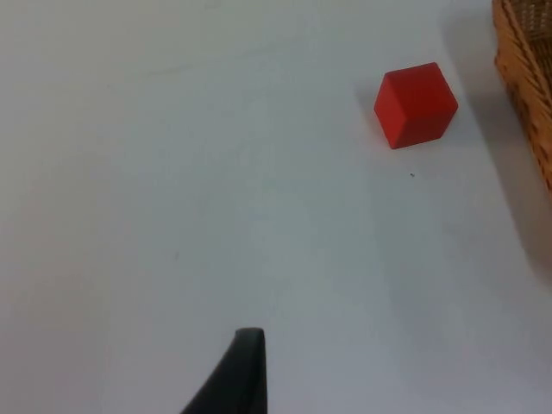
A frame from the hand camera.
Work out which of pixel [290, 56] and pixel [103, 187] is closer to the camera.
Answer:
Pixel [103, 187]
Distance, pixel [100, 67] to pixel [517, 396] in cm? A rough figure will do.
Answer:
Around 48 cm
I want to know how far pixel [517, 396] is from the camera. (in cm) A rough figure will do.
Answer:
Around 12 cm
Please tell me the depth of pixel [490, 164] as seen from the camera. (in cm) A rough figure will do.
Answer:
Around 47 cm
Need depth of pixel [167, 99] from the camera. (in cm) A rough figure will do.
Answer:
Around 49 cm
